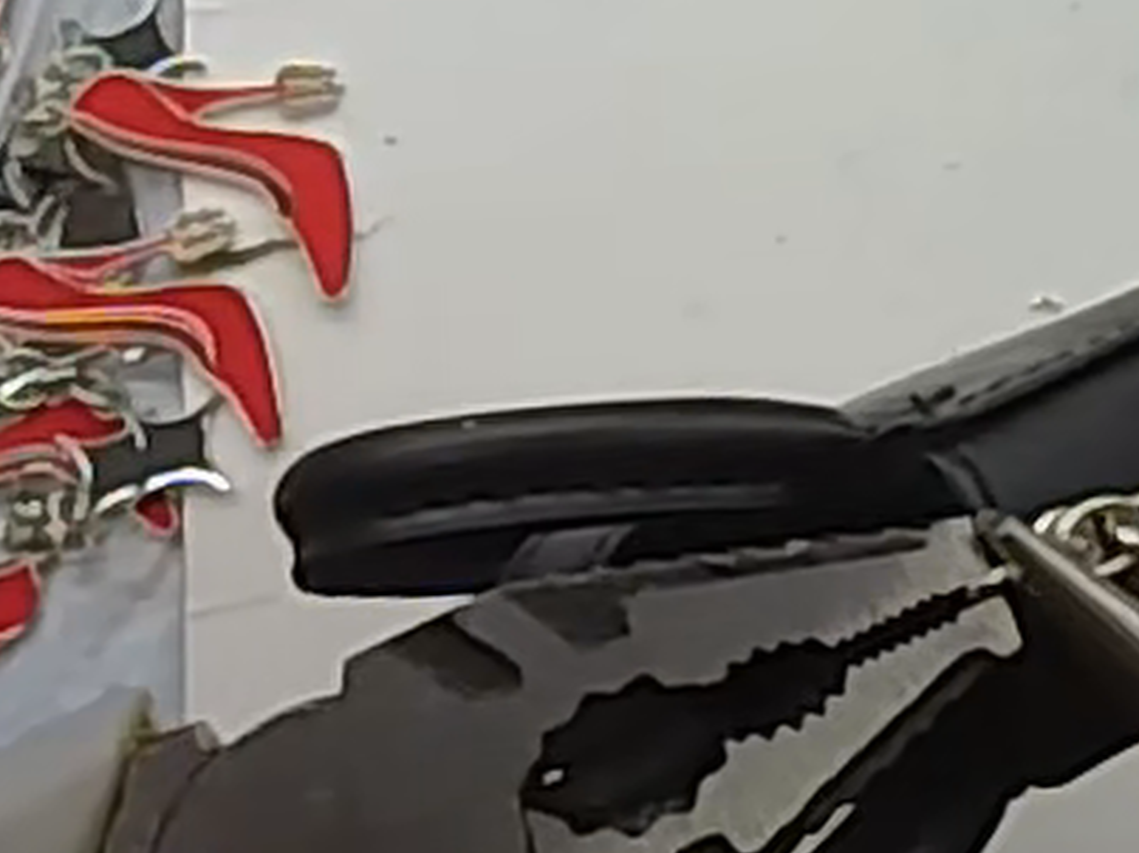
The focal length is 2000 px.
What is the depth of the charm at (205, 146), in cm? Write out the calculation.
Edge pixels: (71, 84), (354, 270)
True span ~ 4.8 cm
Span in pixels = sqrt((354 - 71)**2 + (270 - 84)**2) = 339 px
Distance = focal length * true span / span in pixels = 2000 * 4.8 / 339 = 28.3 cm
